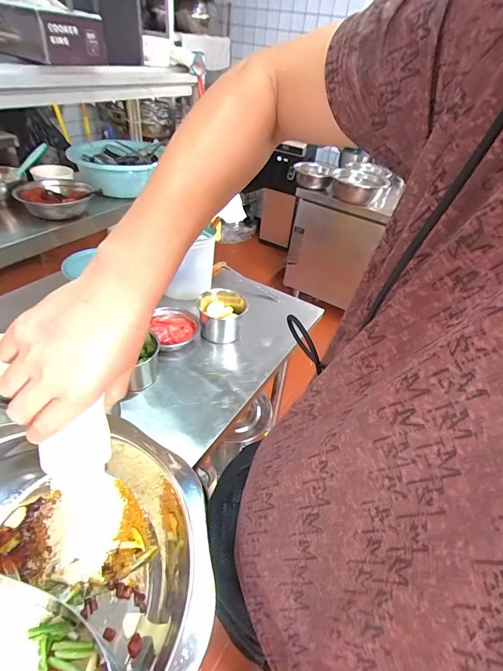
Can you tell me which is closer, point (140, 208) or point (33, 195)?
point (140, 208)

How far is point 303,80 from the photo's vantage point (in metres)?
0.332

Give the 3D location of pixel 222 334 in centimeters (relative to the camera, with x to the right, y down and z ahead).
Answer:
(-7.9, -0.3, 96.4)

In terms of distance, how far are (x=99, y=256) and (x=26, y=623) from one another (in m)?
0.378

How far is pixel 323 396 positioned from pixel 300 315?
0.845 metres

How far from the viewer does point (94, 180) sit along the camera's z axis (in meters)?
0.854

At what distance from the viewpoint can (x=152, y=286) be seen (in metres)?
0.295

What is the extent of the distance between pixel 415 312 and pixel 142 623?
1.382 feet

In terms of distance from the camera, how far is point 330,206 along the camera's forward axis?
2002mm

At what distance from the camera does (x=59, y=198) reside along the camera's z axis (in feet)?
2.701

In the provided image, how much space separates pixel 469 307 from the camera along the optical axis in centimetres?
20.7

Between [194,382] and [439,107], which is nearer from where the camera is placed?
[439,107]

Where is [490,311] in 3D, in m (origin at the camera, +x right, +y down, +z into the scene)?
(0.121, -0.012, 0.183)

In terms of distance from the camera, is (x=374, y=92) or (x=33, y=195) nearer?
(x=374, y=92)

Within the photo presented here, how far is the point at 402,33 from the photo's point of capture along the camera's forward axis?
0.250 metres

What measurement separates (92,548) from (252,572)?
20.5 centimetres

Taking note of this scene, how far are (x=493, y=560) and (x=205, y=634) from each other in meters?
0.293

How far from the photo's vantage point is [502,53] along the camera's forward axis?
20.3 centimetres

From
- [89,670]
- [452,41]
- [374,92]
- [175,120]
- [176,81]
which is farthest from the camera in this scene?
[175,120]

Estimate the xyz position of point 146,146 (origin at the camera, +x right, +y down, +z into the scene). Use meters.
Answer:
(-0.295, -0.531, 1.011)

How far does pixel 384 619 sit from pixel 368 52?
1.241ft

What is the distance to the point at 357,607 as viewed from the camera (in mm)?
230

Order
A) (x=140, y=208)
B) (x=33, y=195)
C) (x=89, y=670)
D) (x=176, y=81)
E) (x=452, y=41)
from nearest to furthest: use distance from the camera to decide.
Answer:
(x=452, y=41) → (x=140, y=208) → (x=89, y=670) → (x=33, y=195) → (x=176, y=81)
